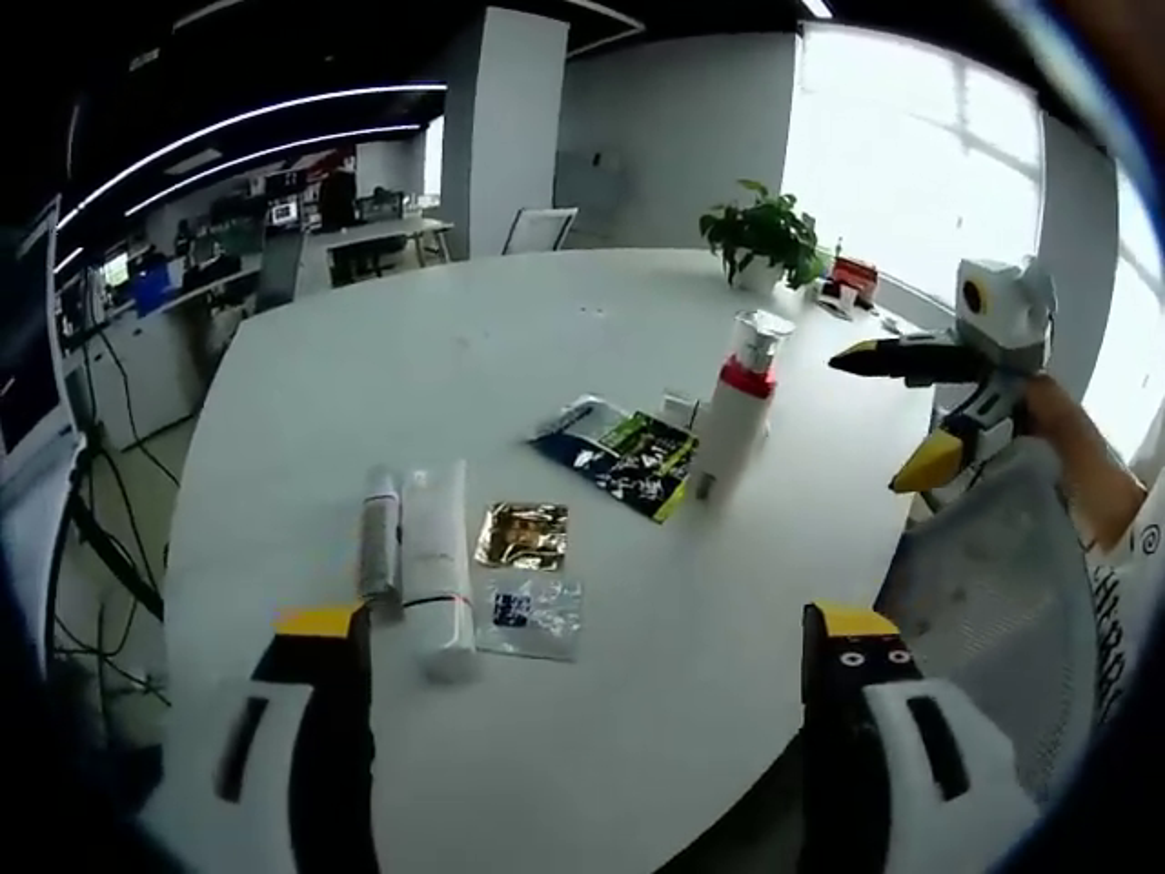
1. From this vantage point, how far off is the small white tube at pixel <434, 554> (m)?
0.222
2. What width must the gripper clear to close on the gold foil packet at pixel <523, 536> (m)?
0.063
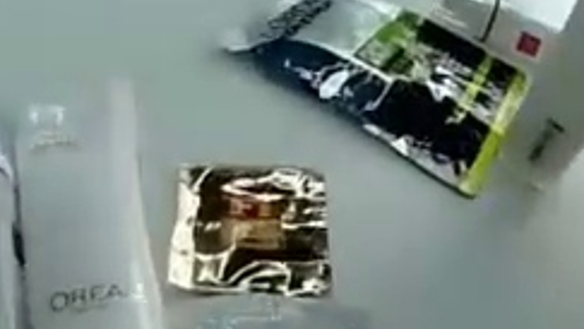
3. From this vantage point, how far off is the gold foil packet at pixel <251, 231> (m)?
0.204
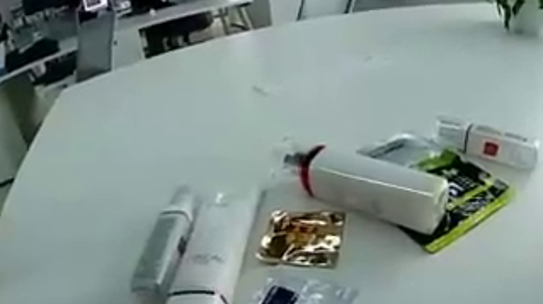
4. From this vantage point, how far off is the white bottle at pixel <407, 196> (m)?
0.273
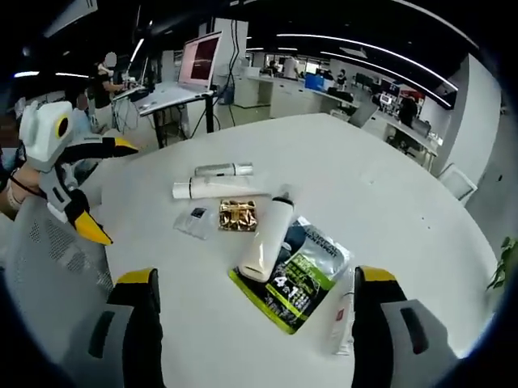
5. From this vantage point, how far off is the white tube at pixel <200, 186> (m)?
0.295
